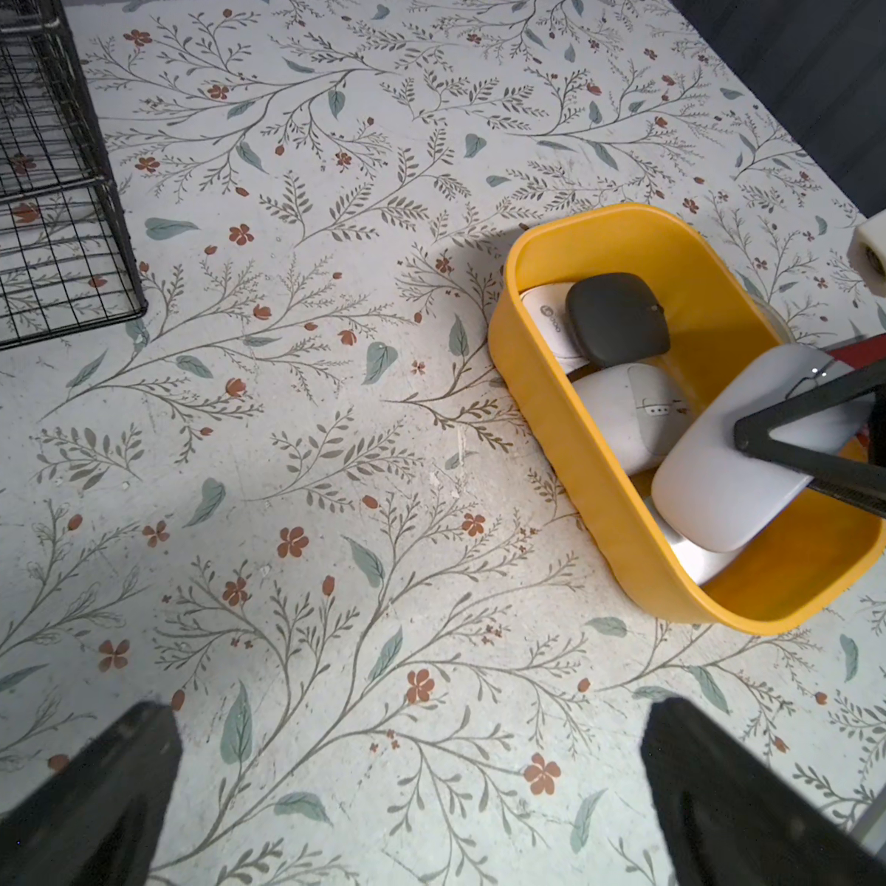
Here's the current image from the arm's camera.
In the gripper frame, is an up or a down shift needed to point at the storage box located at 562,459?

In the tool frame, pointing straight at the storage box located at 562,459 requires the gripper to move down.

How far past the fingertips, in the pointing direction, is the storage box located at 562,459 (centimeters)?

Depth-wise, along the approach, the storage box located at 562,459 lies in front of the fingers by 19.7 cm.

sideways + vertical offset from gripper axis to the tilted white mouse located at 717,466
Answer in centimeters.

To line the gripper up with the tilted white mouse located at 717,466 in its own frame, it should move 16.1 cm right and 3.9 cm down.

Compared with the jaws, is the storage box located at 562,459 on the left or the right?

Relative to my fingers, the storage box located at 562,459 is on my right.

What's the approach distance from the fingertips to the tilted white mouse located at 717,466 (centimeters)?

The approach-axis offset between the TCP and the tilted white mouse located at 717,466 is 16.0 cm.

